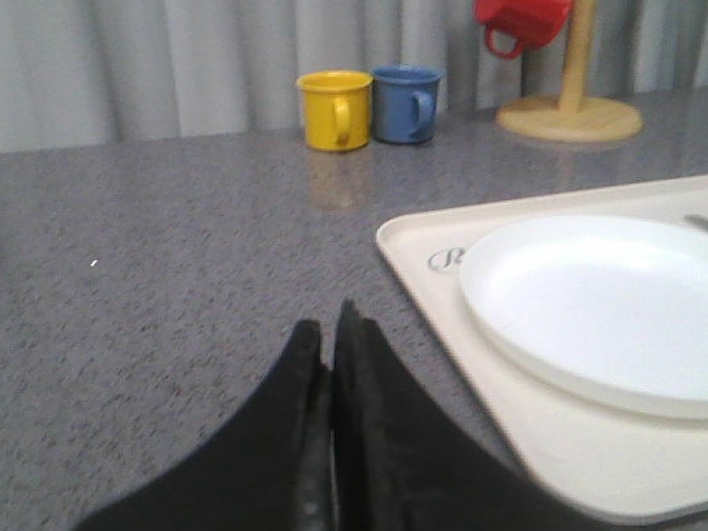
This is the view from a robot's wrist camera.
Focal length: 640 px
[request] Tell me if the spot at pixel <255, 180> is nearer to the camera than 30 cm.
[reply] No.
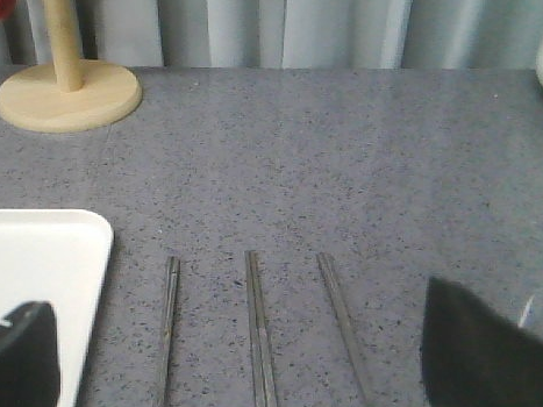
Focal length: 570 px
[request] Tell me if the spot at pixel <465, 201> is nearer to the camera than 80 cm.
[reply] Yes.
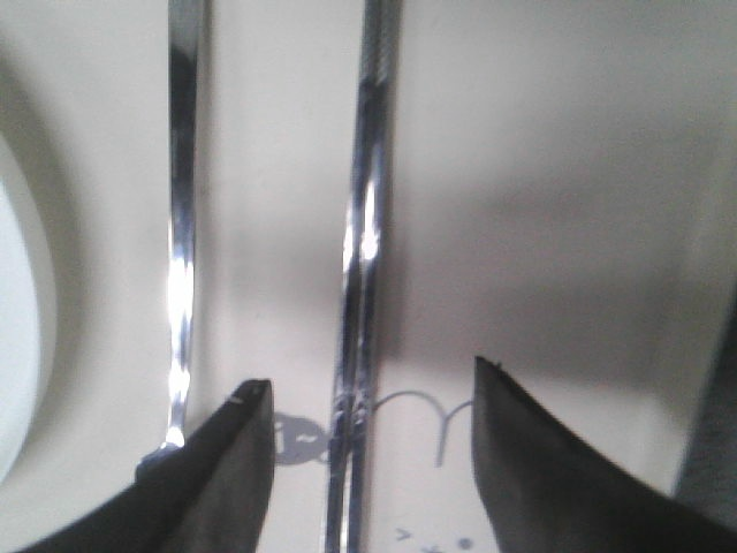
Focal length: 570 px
[request] Tell me if the spot at pixel <539, 368> is nearer to the camera than 10 cm.
[reply] No.
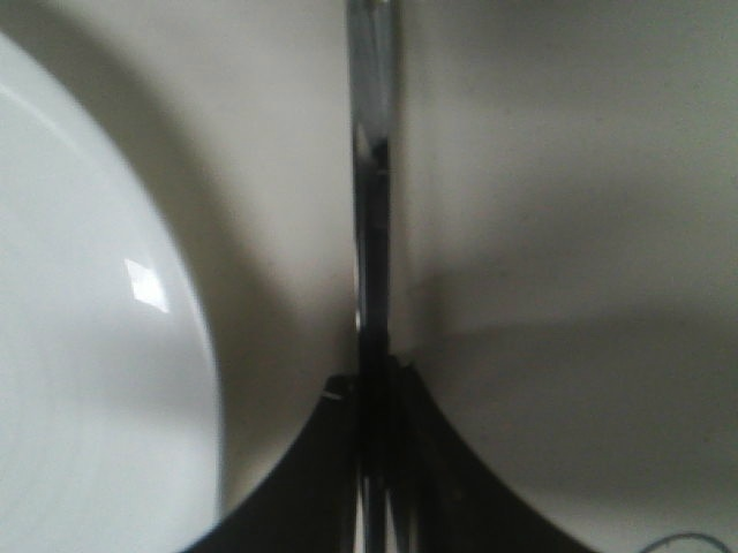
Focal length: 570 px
[request] Tell me if the spot at pixel <238, 497> is nearer to the camera than 8 cm.
[reply] No.
